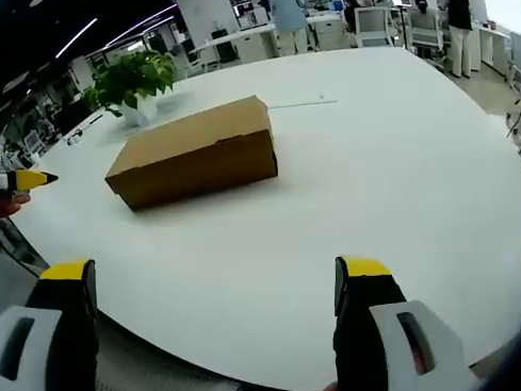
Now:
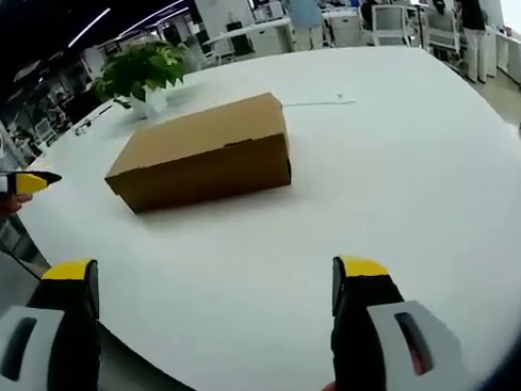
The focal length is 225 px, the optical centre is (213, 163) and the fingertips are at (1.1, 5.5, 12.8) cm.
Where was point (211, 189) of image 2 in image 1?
[204, 184]
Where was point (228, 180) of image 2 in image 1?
[219, 175]
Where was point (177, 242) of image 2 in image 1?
[174, 234]
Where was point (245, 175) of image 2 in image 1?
[235, 169]
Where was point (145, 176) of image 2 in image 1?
[142, 175]
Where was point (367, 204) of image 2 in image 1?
[349, 192]
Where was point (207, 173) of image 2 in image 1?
[200, 168]
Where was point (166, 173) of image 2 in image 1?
[161, 171]
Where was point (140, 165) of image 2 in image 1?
[138, 164]
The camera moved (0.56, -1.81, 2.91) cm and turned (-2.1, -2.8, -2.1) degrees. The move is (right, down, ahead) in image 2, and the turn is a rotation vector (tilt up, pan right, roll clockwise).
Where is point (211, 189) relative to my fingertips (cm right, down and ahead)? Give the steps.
Same point in image 1: (204, 184)
Lens distortion: small
Without the rotation = (204, 184) rotated by (2.1, 2.8, 2.1) degrees = (214, 176)
Shift in y = 176 - 189 = -13 px
Pixels from centre = 176 - 163 = 13 px
Depth = (focal length * move down - pixels from centre * move ahead) / shift = (225 * (-1.81) - 13 * 2.91) / (-13) = (-407.25 - 37.83) / (-13) = -445.08 / (-13) = 34.2 cm
Right of the camera = (x - centre x) * depth / focal length = (211 - 213) * 34.2 / 225 = -0.3 cm
Down from the camera = (y - centre y) * depth / focal length = (189 - 163) * 34.2 / 225 = 4.0 cm
Offset = (right, down, depth) - fingertips = (-0.3, 4.0, 34.2) - (1.1, 5.5, 12.8) = (-1.4, -1.5, 21.4) cm
Is that point where the fingertips would close? no
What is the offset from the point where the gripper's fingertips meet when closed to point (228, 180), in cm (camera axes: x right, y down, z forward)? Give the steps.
Same point in image 1: (219, 175)
Lens distortion: small
Without the rotation = (219, 175) rotated by (2.1, 2.8, 2.1) degrees = (230, 167)
Shift in y = 167 - 180 = -13 px
Pixels from centre = 167 - 163 = 4 px
Depth = (focal length * move down - pixels from centre * move ahead) / shift = (225 * (-1.81) - 4 * 2.91) / (-13) = (-407.25 - 11.64) / (-13) = -418.89 / (-13) = 32.2 cm
Right of the camera = (x - centre x) * depth / focal length = (228 - 213) * 32.2 / 225 = 2.1 cm
Down from the camera = (y - centre y) * depth / focal length = (180 - 163) * 32.2 / 225 = 2.4 cm
Offset = (right, down, depth) - fingertips = (2.1, 2.4, 32.2) - (1.1, 5.5, 12.8) = (1.0, -3.1, 19.4) cm
Is that point where the fingertips would close? no
